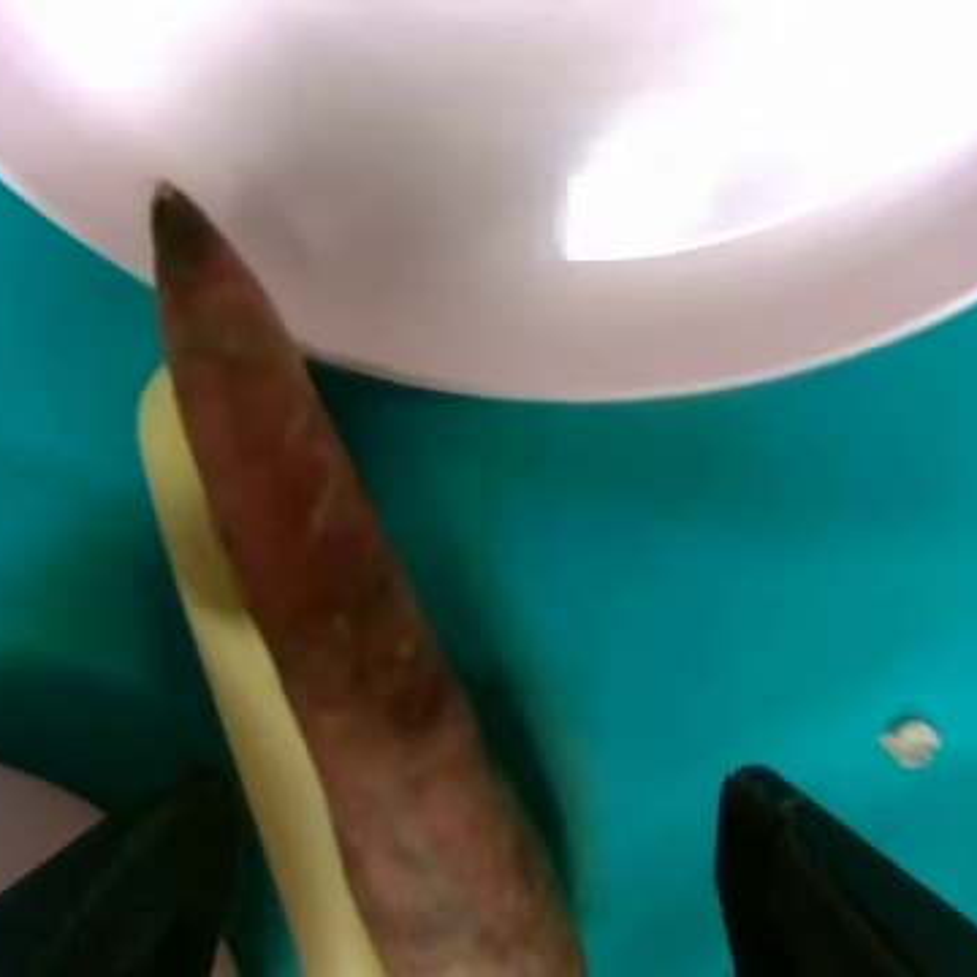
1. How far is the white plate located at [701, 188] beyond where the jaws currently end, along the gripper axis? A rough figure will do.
5 cm
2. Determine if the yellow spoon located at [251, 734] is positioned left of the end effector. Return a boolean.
True
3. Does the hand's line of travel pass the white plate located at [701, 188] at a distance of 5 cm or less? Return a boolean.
False
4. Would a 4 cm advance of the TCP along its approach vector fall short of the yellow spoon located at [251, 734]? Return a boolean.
False
